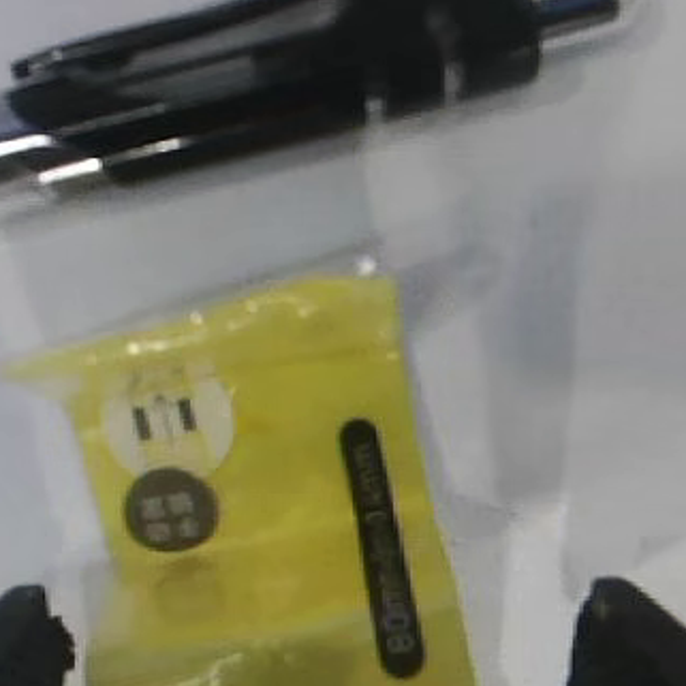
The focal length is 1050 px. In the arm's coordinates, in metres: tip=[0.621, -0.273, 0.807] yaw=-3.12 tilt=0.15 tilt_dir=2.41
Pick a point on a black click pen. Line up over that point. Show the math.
Black click pen: at (396, 28)
Where the gripper would land: (312, 614)
Error right in the picture ~ 0.007 m
Error up in the picture ~ 0.064 m
Picture right, in the arm's axes = (cos(yaw), sin(yaw)) = (cos(-3.12), sin(-3.12)) = (-1.000, -0.022)
Picture up, in the arm's axes = (-sin(yaw), cos(yaw)) = (0.022, -1.000)
Move = error right * picture right + error up * picture up = 0.007 * (-1.000, -0.022) + 0.064 * (0.022, -1.000) = (-0.006, -0.064) m
New position = tip + move = (0.621, -0.273) + (-0.006, -0.064) = (0.615, -0.337) m
Distance to move = sqrt((-0.006)**2 + (-0.064)**2) = 0.064 m
Lined up before the move (within 0.02 m)? 0.064 >= 0.02, so no
